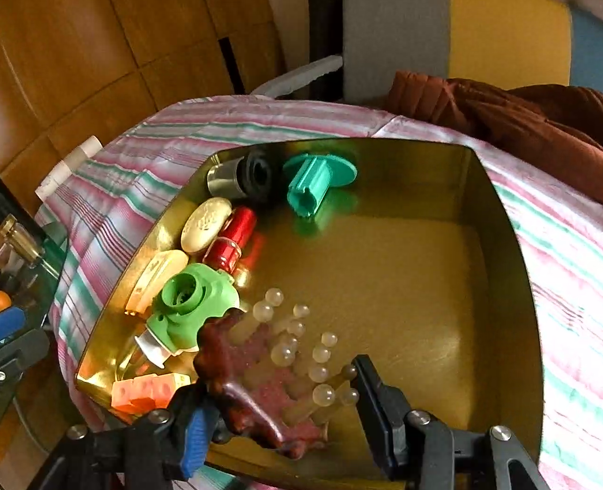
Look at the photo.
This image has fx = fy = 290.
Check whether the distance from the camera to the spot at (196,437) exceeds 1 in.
Yep

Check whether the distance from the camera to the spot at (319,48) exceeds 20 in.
Yep

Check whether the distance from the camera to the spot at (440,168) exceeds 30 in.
Nope

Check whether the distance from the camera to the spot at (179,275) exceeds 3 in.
Yep

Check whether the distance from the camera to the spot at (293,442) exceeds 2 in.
Yep

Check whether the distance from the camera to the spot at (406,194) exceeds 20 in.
Nope

